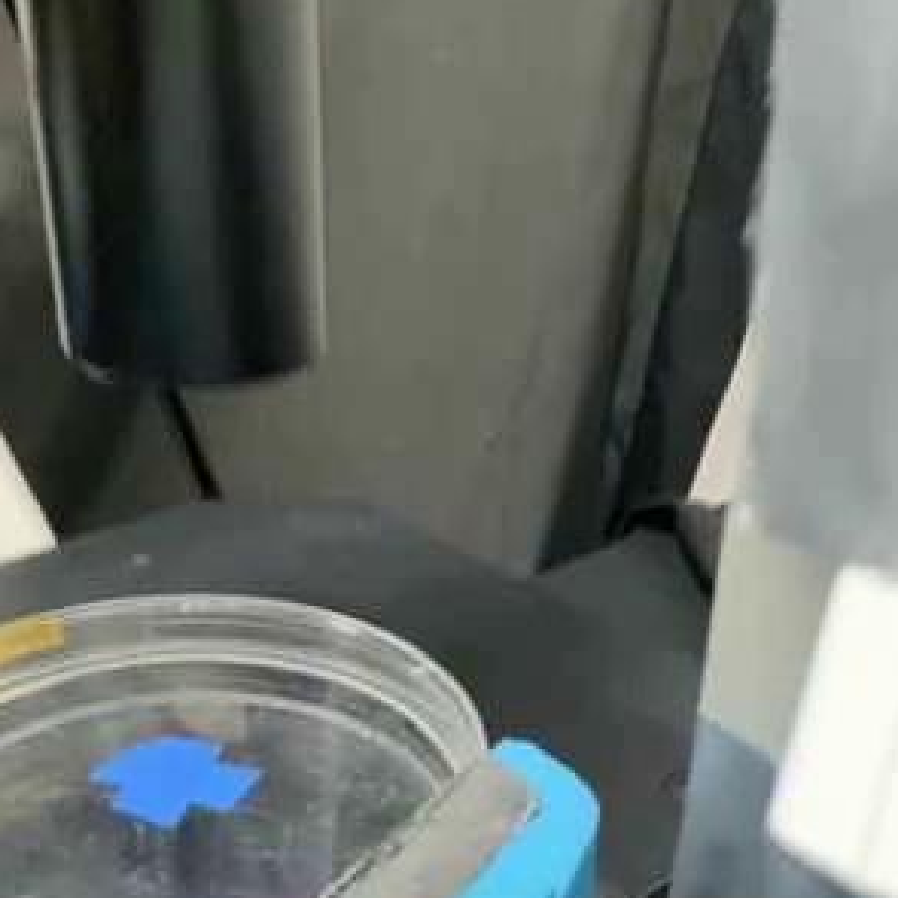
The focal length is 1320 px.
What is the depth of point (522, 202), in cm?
105.2
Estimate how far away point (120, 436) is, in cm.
104.8
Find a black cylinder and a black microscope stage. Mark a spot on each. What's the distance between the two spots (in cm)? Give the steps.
Black cylinder: pixel (181, 165), depth ≈ 20.4 cm
Black microscope stage: pixel (464, 567), depth ≈ 34.1 cm
Difference in the image plane ≈ 6.4 cm
Depth difference = 34.1 − 20.4 = 13.7 cm
Total distance = √(difference in the image plane² + depth difference²) = √(6.4² + 13.7²) = 15.1 cm
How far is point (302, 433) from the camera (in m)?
1.07
